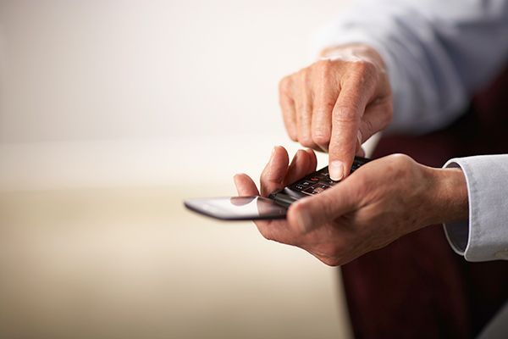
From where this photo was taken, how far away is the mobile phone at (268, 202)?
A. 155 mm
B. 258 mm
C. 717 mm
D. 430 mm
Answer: C
